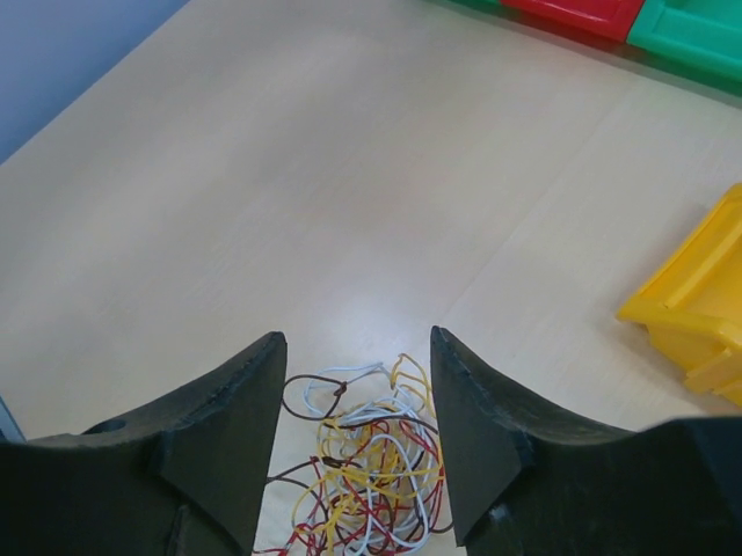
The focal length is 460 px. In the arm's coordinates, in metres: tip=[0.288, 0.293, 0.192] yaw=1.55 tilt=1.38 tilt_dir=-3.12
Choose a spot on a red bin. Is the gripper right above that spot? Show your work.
Red bin: at (609, 17)
Where the gripper would land: (420, 432)
Error right in the image ≈ 0.173 m
Error up in the image ≈ 0.298 m
Image right, in the arm's axes = (cos(yaw), sin(yaw)) = (cos(1.55), sin(1.55)) = (0.021, 1.000)
Image up, in the arm's axes = (-sin(yaw), cos(yaw)) = (-1.000, 0.021)
Move = error right · image right + error up · image up = 0.173 · (0.021, 1.000) + 0.298 · (-1.000, 0.021) = (-0.294, 0.179) m
Goal = tip + move = (0.288, 0.293) + (-0.294, 0.179) = (-0.006, 0.472) m
Length of the move = √((-0.294)² + 0.179²) = 0.344 m
Lined up (within 0.02 m)? 0.344 ≥ 0.02, so no
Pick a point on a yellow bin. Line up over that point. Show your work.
Yellow bin: at (702, 348)
Where the gripper would land: (420, 432)
Error right in the image ≈ 0.152 m
Error up in the image ≈ 0.026 m
Image right, in the arm's axes = (cos(yaw), sin(yaw)) = (cos(1.55), sin(1.55)) = (0.021, 1.000)
Image up, in the arm's axes = (-sin(yaw), cos(yaw)) = (-1.000, 0.021)
Move = error right · image right + error up · image up = 0.152 · (0.021, 1.000) + 0.026 · (-1.000, 0.021) = (-0.023, 0.153) m
Goal = tip + move = (0.288, 0.293) + (-0.023, 0.153) = (0.265, 0.446) m
Length of the move = √((-0.023)² + 0.153²) = 0.155 m
Lined up before moving (within 0.02 m)? 0.155 ≥ 0.02, so no
